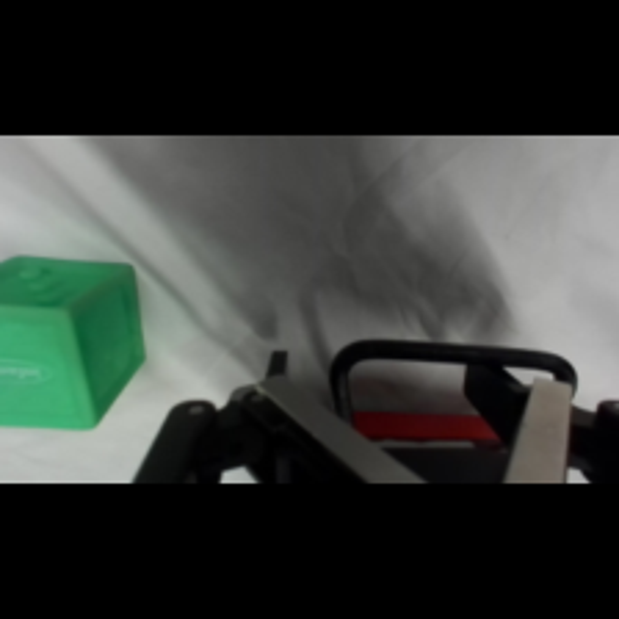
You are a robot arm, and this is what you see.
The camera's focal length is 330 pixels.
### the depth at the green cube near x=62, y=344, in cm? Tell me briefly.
Measured from the camera, the green cube near x=62, y=344 is 12.0 cm away.

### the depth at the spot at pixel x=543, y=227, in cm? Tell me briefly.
Measured from the camera, the spot at pixel x=543, y=227 is 15.1 cm away.

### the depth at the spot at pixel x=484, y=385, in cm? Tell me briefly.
Measured from the camera, the spot at pixel x=484, y=385 is 13.3 cm away.

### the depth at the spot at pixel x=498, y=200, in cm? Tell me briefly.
Measured from the camera, the spot at pixel x=498, y=200 is 14.6 cm away.

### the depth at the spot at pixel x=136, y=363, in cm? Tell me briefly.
Measured from the camera, the spot at pixel x=136, y=363 is 16.8 cm away.

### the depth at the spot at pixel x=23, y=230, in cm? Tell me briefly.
Measured from the camera, the spot at pixel x=23, y=230 is 15.1 cm away.

